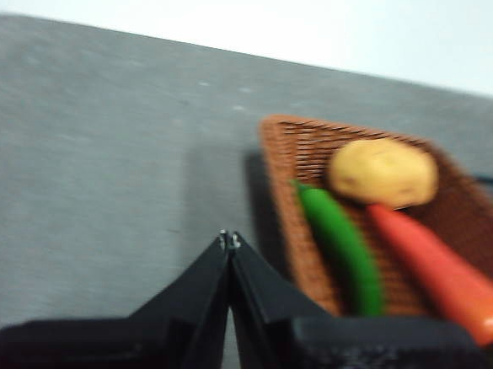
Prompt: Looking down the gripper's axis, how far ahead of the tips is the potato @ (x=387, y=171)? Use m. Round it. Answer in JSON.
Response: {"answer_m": 0.19}

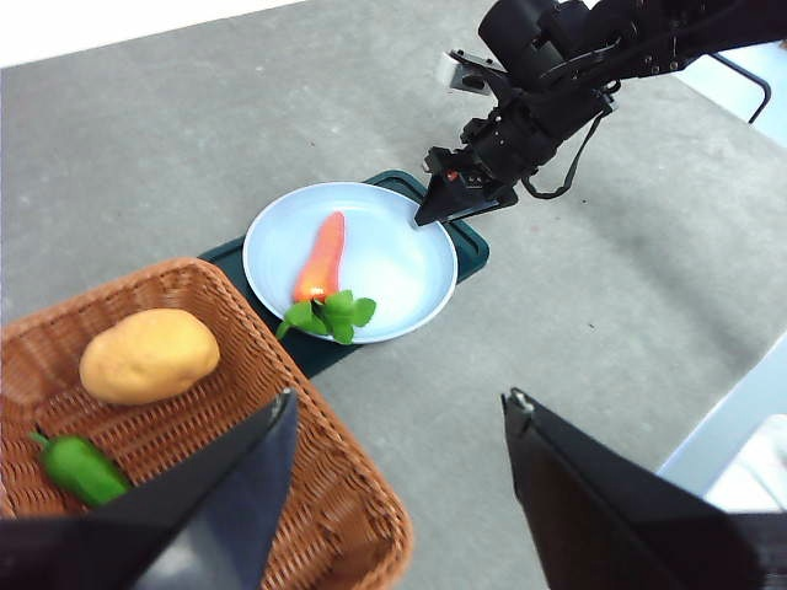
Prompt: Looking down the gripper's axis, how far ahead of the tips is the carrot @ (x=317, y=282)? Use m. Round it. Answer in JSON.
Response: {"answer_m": 0.34}

